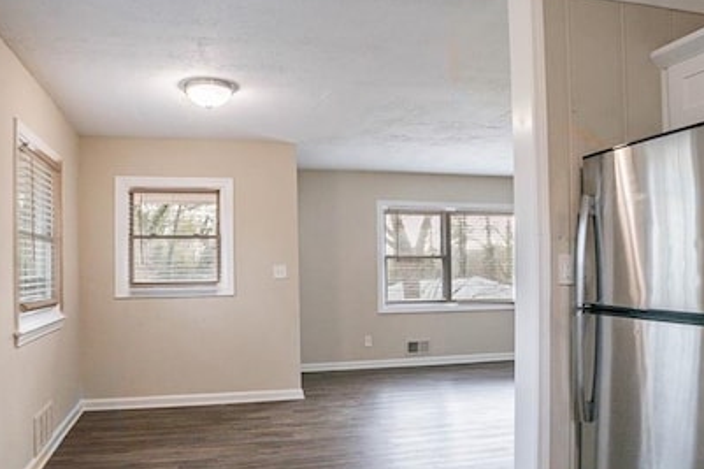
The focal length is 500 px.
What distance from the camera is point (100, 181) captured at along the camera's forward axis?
14.2ft

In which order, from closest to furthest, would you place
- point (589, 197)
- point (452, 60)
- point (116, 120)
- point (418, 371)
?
point (589, 197)
point (452, 60)
point (116, 120)
point (418, 371)

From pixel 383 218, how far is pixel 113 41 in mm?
4285

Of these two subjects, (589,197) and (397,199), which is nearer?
(589,197)

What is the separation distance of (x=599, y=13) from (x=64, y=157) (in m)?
3.63

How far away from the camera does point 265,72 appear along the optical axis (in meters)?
3.11

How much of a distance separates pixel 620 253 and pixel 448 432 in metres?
2.34

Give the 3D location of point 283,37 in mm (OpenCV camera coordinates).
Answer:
(-370, -1014, 2649)

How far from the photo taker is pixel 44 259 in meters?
3.33

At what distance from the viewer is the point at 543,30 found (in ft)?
7.28

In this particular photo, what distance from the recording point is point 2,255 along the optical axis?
7.90ft

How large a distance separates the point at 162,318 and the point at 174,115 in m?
1.83

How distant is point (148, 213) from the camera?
14.6 feet

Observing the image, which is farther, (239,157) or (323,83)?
(239,157)

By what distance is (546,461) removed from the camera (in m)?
2.07

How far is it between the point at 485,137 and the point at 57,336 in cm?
407

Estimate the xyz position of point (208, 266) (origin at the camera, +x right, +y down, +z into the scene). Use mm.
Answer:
(-1368, 304, 4563)

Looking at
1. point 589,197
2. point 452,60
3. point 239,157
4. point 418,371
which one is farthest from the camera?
point 418,371

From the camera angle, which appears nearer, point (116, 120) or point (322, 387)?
point (116, 120)

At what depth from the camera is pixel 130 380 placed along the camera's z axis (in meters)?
4.28

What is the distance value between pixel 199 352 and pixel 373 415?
5.52 ft

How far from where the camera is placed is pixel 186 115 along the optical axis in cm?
386

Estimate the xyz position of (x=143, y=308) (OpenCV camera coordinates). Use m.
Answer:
(-1.92, 0.68, 4.36)
